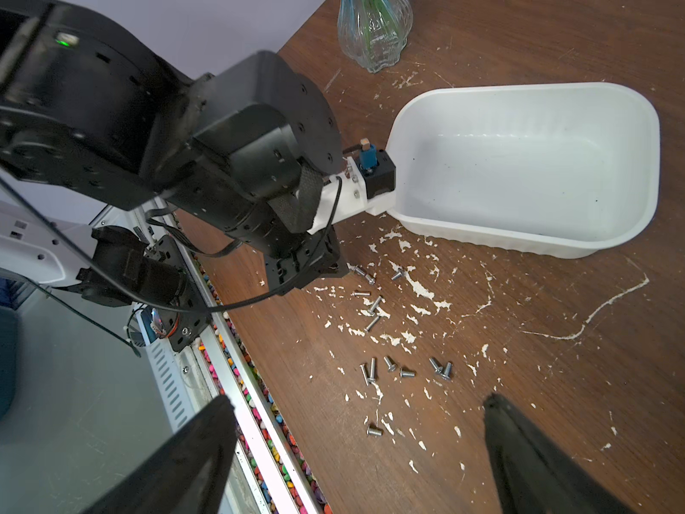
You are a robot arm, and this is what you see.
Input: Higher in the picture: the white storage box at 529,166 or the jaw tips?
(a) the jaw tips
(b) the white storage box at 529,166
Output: b
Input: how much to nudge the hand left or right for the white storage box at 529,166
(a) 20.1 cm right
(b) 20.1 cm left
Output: a
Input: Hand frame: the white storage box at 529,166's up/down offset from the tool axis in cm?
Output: 1.8 cm up
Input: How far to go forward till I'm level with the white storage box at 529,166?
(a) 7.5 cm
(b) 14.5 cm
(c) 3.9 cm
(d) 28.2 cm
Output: d
